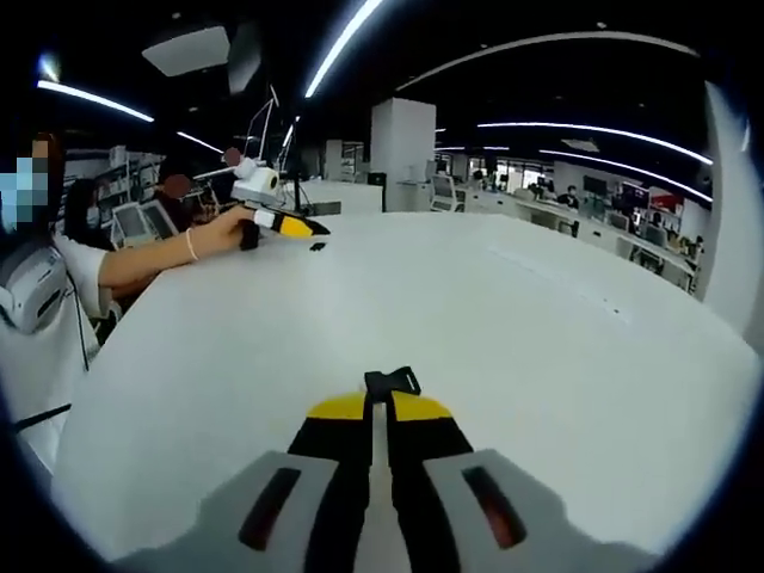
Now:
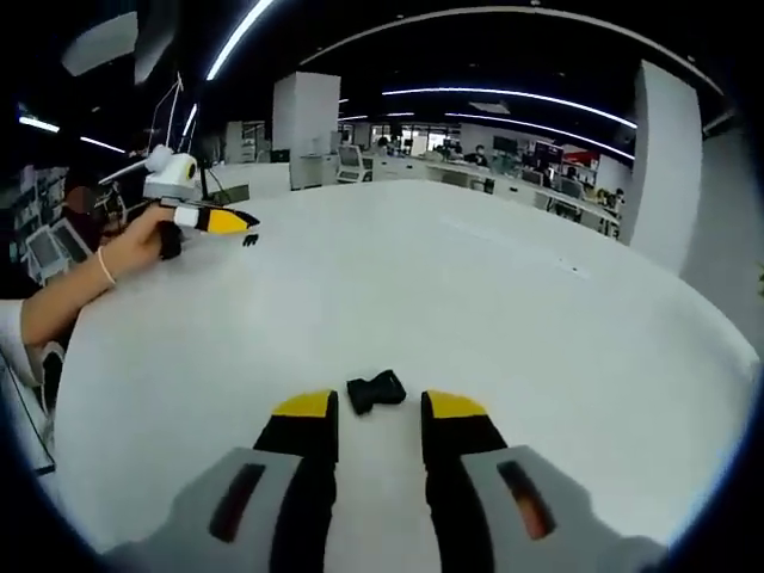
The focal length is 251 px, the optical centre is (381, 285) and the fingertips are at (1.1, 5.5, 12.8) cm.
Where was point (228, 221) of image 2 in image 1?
[297, 227]
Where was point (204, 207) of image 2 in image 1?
[282, 213]
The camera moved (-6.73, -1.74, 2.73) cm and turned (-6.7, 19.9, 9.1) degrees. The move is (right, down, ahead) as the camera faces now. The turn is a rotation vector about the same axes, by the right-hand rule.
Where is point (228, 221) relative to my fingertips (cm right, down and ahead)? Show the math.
Match in image 1: (297, 227)
Lens distortion: too large to triangulate
Depth by eye ≈ 23.4 cm
Right of the camera ≈ -16.9 cm
Down from the camera ≈ -7.1 cm
Offset = (right, down, depth) - fingertips = (-16.9, -7.1, 23.4) - (1.1, 5.5, 12.8) = (-18.0, -12.6, 10.6) cm
Between the fingers? no
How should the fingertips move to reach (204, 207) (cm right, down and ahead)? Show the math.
Match in image 1: (282, 213)
Lens distortion: too large to triangulate
Depth by eye ≈ 21.7 cm
Right of the camera ≈ -19.5 cm
Down from the camera ≈ -8.7 cm
Offset = (right, down, depth) - fingertips = (-19.5, -8.7, 21.7) - (1.1, 5.5, 12.8) = (-20.6, -14.2, 8.9) cm
Between the fingers? no
